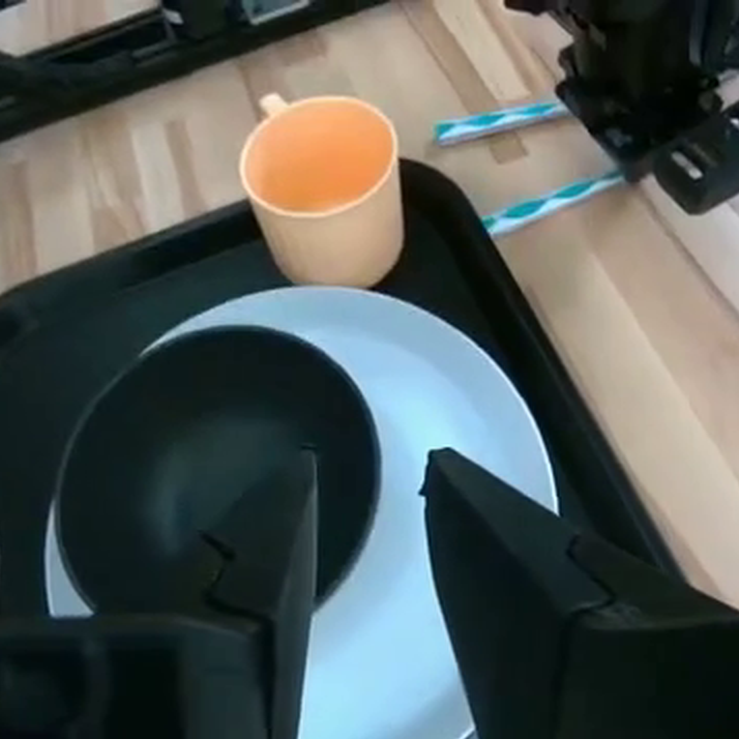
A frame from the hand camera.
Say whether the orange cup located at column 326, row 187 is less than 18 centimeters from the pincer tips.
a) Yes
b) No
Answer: b
